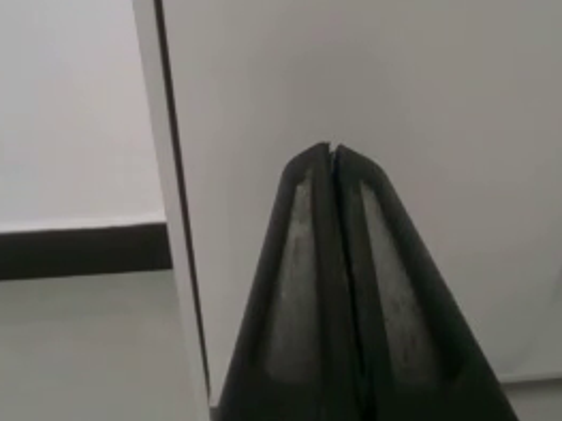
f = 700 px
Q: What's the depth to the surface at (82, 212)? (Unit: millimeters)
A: Roughly 727 mm from the viewpoint.
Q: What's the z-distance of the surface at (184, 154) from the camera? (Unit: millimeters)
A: The depth is 331 mm.
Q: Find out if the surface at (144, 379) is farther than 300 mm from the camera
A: yes
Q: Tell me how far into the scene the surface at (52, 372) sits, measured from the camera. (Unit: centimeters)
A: 70 cm from the camera.
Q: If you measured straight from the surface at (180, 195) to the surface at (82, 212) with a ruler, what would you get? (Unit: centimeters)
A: I'd say 41 cm.
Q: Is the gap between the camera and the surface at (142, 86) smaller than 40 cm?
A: no
